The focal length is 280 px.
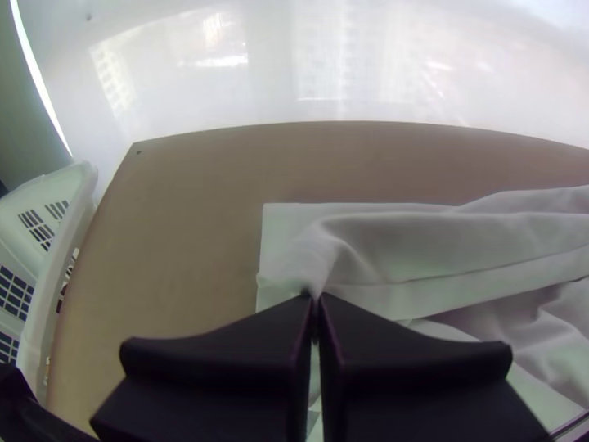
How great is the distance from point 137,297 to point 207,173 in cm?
14.1

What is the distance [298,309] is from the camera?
0.260ft

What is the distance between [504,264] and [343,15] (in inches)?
17.86

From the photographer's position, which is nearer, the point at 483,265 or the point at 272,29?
the point at 483,265

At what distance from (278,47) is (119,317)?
476 mm

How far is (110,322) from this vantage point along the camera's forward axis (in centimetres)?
18.2

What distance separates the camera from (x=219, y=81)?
1.595ft

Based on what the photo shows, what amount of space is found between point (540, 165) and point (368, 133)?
24.2cm

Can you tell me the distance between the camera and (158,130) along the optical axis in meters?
0.558

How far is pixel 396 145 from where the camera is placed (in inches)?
11.20

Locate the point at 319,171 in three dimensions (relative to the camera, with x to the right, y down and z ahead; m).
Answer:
(0.023, -0.047, 0.265)

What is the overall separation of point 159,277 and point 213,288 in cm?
5.0

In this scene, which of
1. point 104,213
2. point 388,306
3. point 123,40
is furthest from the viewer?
point 123,40

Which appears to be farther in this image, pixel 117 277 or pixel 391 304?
pixel 117 277

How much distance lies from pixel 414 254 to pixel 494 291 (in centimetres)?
7.6

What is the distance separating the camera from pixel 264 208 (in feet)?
0.779

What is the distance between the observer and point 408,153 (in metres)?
0.275

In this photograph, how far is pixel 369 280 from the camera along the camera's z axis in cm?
15.8

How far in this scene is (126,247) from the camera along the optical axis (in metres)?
0.227

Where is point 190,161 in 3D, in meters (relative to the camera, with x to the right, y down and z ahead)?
(-0.116, -0.065, 0.292)

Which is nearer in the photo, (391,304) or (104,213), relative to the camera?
(391,304)

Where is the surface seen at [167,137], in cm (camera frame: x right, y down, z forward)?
(-16.7, -10.8, 33.1)

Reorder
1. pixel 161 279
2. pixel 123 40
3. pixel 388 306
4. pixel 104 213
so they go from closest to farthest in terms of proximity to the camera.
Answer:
pixel 388 306 < pixel 161 279 < pixel 104 213 < pixel 123 40
